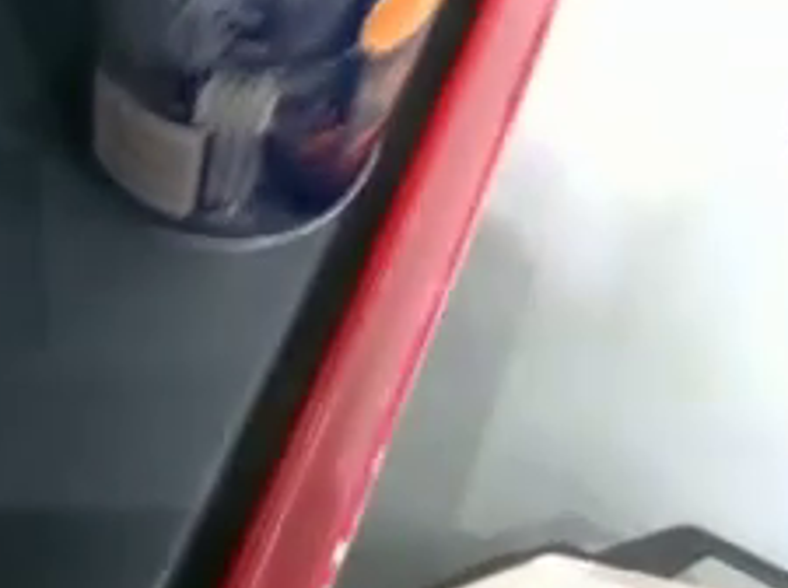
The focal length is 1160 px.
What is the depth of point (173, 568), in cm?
20.9
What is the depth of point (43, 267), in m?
0.23
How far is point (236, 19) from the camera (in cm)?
17.1
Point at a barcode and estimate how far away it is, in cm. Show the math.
Pixel: (145, 148)
Edges: (95, 121), (197, 183)
Span in the image = √((197 − 95)² + (183 − 121)²) = 119 px
Actual span ≈ 2.4 cm
Depth = focal length × actual span / span in the image = 1160 × 2.4 / 119 = 23.4 cm
